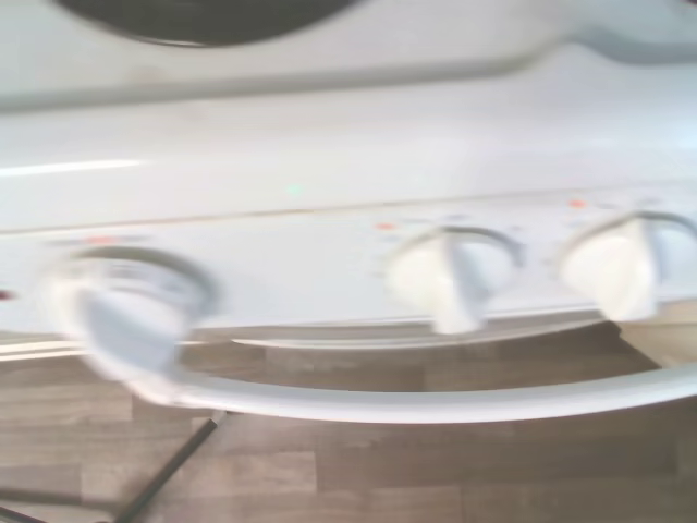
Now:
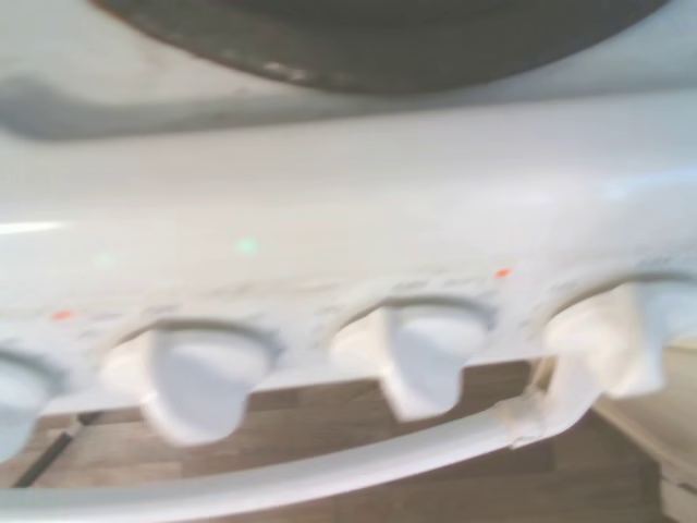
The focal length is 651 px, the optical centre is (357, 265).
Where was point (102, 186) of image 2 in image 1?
[672, 92]
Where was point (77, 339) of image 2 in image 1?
[562, 230]
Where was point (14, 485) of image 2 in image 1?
[160, 472]
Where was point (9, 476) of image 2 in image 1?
[154, 464]
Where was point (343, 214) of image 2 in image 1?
out of view
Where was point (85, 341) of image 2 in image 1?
[566, 232]
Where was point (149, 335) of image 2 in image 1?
[633, 222]
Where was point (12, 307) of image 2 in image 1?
[550, 195]
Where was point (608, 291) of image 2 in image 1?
out of view
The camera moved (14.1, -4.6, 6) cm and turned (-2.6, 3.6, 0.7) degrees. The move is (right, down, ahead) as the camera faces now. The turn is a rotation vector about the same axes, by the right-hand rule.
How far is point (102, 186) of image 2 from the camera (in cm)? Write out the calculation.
Same point in image 1: (672, 92)
Lens distortion: small
Corrected for the turn = (672, 92) rotated by (2.6, -3.6, -0.7) degrees = (624, 62)
Shift in x = 624 - 102 = 522 px
Pixels from centre = 624 - 357 = 267 px
Depth = (focal length * move right - pixels from centre * move ahead) / shift = (651 * 14.1 - 267 * 6) / 522 = (9179.1 - 1602) / 522 = 7577.1 / 522 = 14.5 cm
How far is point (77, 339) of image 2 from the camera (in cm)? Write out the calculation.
Same point in image 1: (562, 230)
Lens distortion: small
Corrected for the turn = (562, 230) rotated by (2.6, -3.6, -0.7) degrees = (518, 199)
Shift in x = 518 - 77 = 441 px
Pixels from centre = 518 - 357 = 161 px
Depth = (focal length * move right - pixels from centre * move ahead) / shift = (651 * 14.1 - 161 * 6) / 441 = (9179.1 - 966) / 441 = 8213.1 / 441 = 18.6 cm
